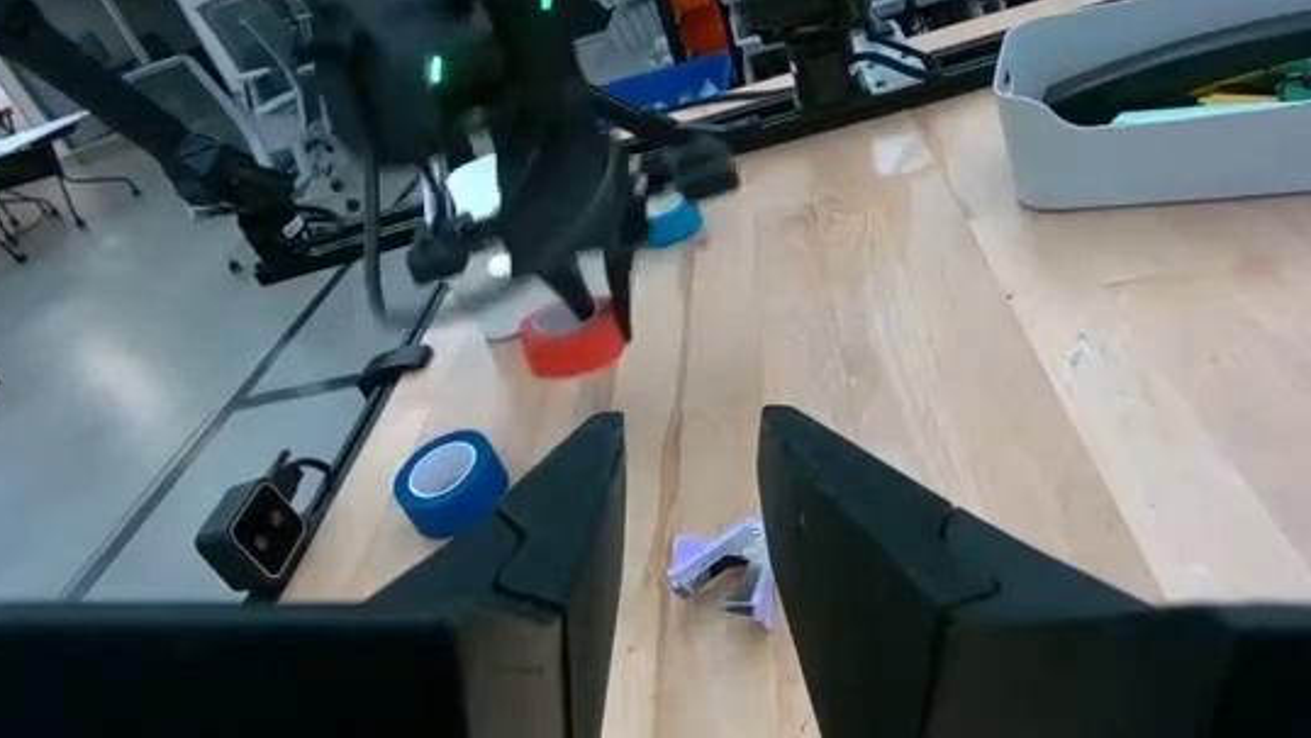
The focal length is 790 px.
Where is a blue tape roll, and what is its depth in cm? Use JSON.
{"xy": [449, 485], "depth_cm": 43.3}
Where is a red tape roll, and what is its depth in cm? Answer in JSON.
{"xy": [573, 347], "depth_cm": 47.1}
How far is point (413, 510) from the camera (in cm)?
43.0
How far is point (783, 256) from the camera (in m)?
0.559
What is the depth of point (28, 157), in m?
4.935
